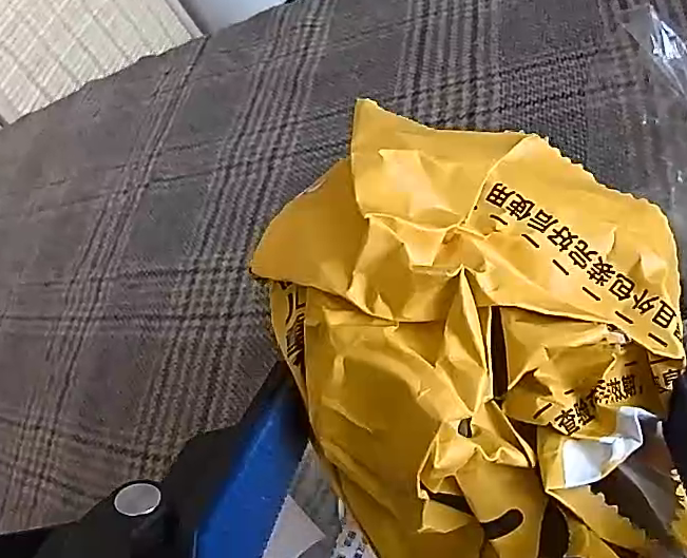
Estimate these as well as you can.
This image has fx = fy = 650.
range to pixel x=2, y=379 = 40.6cm.
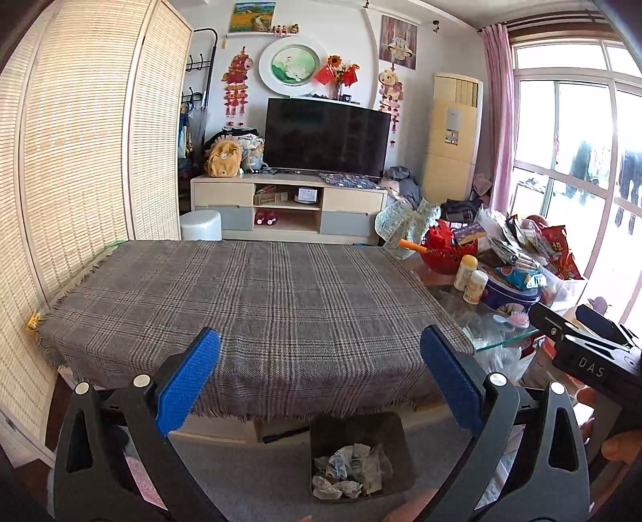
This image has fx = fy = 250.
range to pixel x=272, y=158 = 194.2cm.
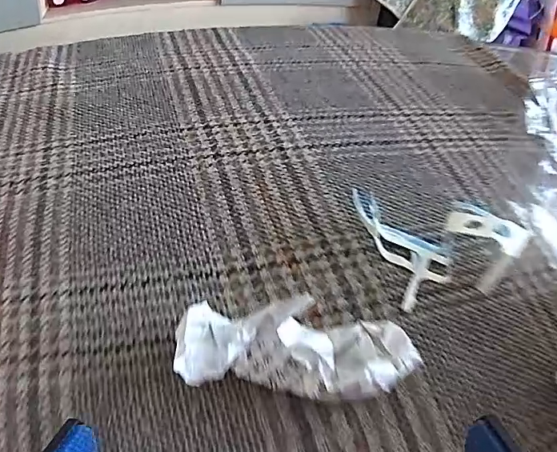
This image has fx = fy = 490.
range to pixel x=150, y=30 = 130.1cm.
